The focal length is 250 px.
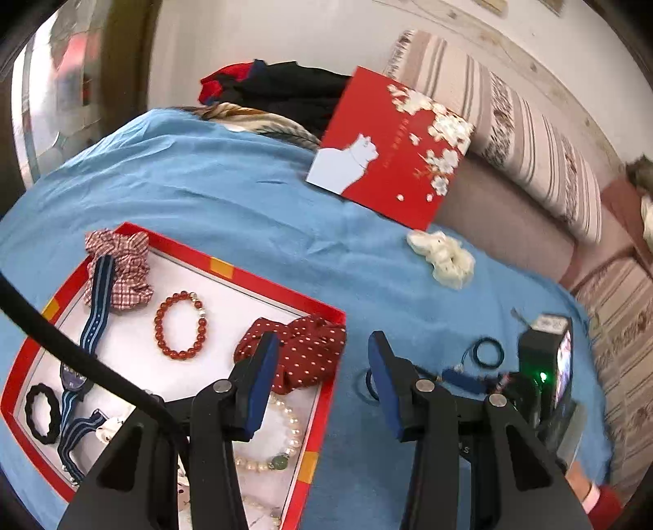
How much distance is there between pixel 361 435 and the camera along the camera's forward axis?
0.18 metres

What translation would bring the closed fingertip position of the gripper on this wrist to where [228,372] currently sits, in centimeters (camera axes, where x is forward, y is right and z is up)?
(4.9, -7.7, -4.6)

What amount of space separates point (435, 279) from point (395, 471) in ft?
0.89

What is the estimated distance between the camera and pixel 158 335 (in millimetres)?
174

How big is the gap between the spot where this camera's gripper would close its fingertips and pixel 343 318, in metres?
0.09

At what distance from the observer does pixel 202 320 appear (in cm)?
19.6

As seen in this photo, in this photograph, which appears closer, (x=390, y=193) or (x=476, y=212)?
(x=390, y=193)

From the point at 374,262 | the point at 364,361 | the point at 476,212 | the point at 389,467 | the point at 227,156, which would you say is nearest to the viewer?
the point at 389,467

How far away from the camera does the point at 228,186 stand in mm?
347

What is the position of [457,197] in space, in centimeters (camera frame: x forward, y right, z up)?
(47.5, 29.0, 16.4)

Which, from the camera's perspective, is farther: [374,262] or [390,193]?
[390,193]

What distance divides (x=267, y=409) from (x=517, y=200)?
63.3 cm

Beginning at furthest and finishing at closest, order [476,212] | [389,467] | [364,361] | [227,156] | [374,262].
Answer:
[476,212] > [227,156] > [374,262] > [364,361] > [389,467]

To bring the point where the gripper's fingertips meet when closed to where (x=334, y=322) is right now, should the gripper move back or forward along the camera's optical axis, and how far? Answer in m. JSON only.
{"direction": "forward", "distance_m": 0.095}

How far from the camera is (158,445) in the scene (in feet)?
0.15

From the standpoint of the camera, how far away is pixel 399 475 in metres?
0.16

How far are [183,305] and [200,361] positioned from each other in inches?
2.23

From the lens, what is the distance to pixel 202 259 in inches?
8.78

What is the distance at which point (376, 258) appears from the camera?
13.45 inches

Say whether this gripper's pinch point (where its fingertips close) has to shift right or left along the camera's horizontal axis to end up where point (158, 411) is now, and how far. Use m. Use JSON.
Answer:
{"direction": "left", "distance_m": 0.044}

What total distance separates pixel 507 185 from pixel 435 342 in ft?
1.43

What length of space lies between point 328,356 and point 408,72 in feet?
1.65

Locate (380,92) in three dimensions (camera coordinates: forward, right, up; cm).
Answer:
(33.1, 9.3, 29.9)

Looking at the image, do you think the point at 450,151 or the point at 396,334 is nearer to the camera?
the point at 396,334

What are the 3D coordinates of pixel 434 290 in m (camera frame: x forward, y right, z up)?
(0.333, 0.155, -0.025)

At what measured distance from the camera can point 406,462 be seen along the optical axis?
0.17 meters

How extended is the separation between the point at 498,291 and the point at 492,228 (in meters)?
0.18
